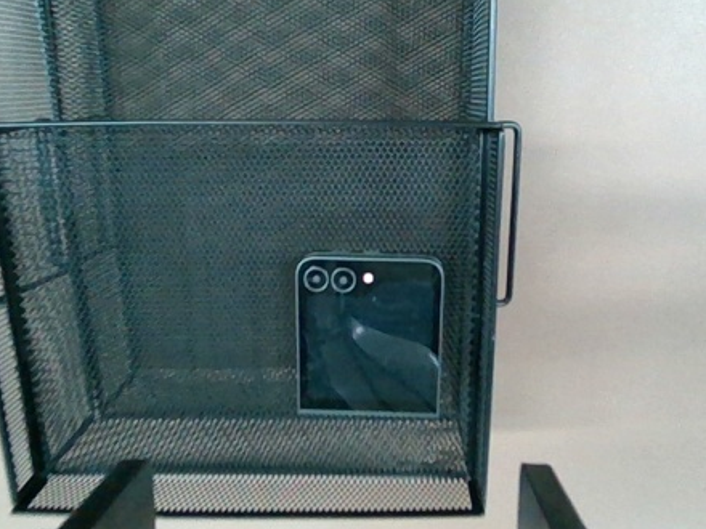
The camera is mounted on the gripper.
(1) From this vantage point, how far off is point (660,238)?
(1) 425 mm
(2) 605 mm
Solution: 1
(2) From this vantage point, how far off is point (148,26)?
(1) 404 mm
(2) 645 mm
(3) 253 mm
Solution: 1
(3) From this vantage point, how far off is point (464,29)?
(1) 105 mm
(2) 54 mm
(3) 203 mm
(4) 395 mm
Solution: 4
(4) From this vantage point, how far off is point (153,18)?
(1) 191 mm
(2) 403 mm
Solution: 2
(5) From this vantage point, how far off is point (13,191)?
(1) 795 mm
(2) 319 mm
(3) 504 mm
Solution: 2
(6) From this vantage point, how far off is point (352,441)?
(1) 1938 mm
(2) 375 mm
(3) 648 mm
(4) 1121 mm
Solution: 2
